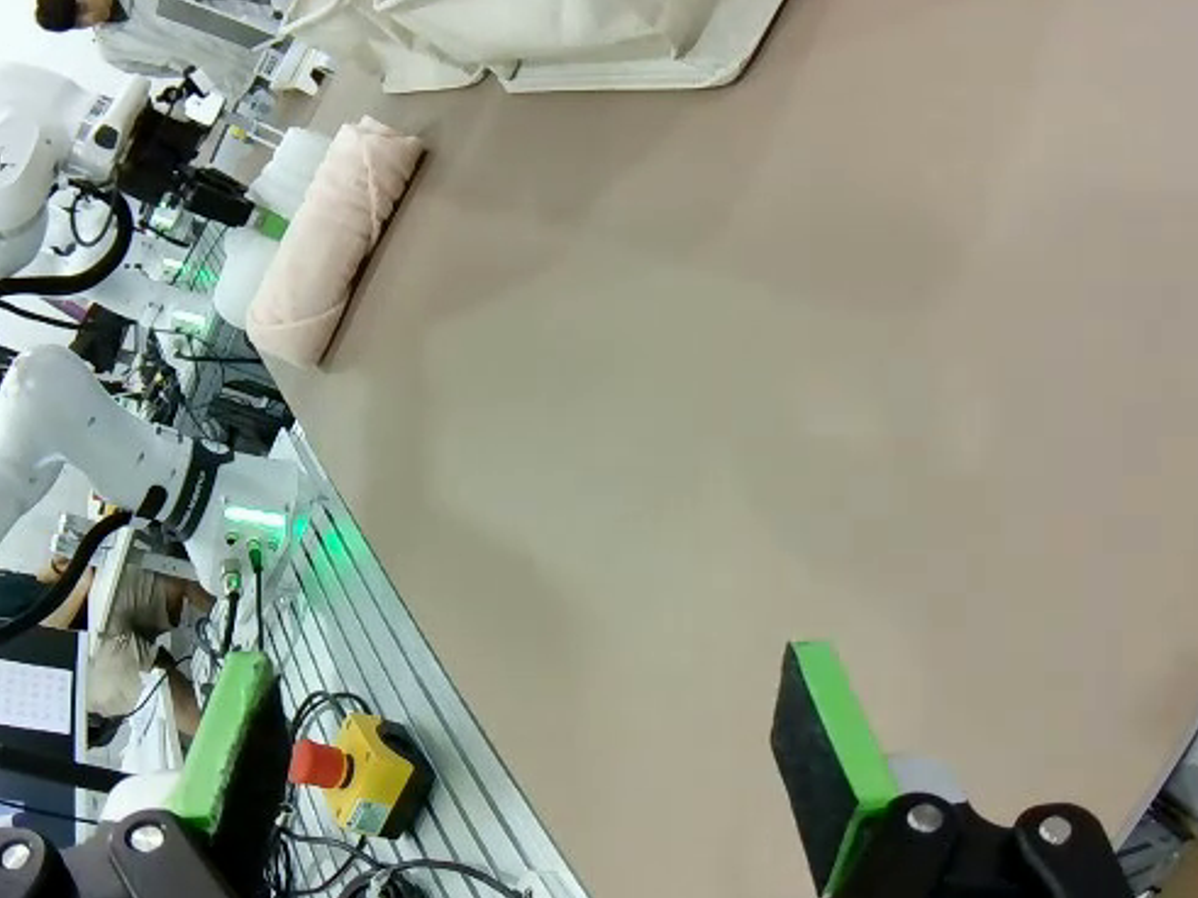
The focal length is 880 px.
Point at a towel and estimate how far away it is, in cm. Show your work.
Pixel: (372, 162)
Endpoints: (272, 359), (386, 127)
Span in pixels = √((386 − 272)² + (359 − 127)²) = 258 px
Real span ≈ 21.8 cm
Distance from the camera = focal length × real span / span in pixels = 880 × 21.8 / 258 = 74.4 cm
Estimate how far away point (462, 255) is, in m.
0.586
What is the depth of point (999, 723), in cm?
21.1
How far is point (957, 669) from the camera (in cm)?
22.8
